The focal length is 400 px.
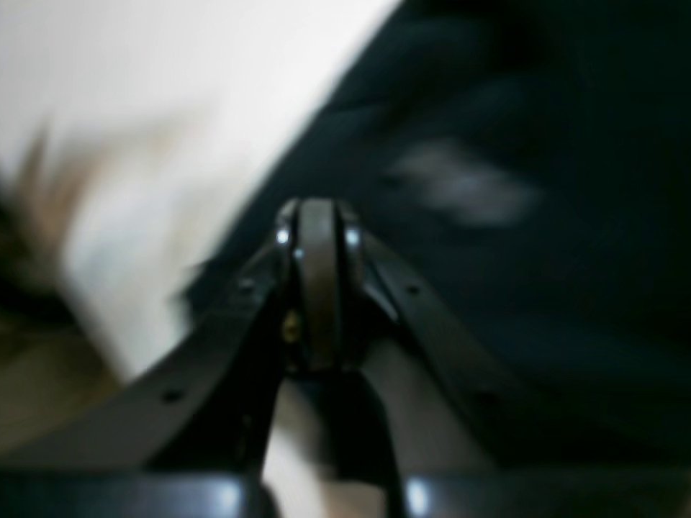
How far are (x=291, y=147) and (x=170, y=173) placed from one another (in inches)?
3.00

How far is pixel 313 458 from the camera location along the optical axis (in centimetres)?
16.8

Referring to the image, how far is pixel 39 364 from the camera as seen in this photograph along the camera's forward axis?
43.27 inches

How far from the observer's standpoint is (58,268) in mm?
221

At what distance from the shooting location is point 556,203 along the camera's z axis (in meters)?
0.178

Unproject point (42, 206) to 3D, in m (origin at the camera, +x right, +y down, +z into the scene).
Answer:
(-0.188, -0.032, 0.237)

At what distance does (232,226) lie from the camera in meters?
0.210

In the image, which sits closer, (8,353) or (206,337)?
(206,337)

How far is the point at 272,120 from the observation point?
23.0 cm

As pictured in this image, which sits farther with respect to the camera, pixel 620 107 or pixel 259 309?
pixel 620 107

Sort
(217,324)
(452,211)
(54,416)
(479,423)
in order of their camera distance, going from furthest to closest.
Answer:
(54,416)
(452,211)
(217,324)
(479,423)

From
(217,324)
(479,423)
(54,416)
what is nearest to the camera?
(479,423)

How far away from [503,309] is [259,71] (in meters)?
0.196

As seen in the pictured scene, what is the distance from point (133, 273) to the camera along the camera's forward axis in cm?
21.2

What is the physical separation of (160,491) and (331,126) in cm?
18.9

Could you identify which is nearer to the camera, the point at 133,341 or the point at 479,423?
the point at 479,423

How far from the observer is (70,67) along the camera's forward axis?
27.2cm

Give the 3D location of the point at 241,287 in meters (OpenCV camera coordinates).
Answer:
(-0.023, 0.006, 0.086)

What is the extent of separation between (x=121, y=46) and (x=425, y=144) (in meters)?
0.231

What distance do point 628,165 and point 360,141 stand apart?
4.71 inches

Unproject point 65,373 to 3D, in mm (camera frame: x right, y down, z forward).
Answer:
(-790, 321, 1079)

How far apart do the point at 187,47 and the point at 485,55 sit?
18.9cm

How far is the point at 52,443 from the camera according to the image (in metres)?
0.046
